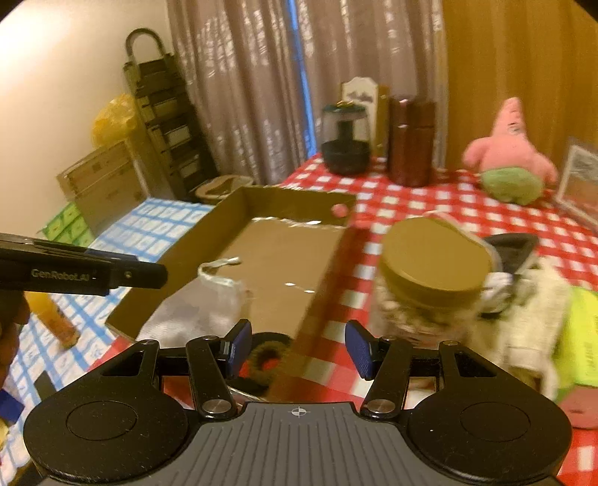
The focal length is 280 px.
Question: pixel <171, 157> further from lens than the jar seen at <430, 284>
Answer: Yes.

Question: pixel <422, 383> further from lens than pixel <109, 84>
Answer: No.

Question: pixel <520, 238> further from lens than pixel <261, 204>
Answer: No.

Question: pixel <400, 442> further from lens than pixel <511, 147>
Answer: No.

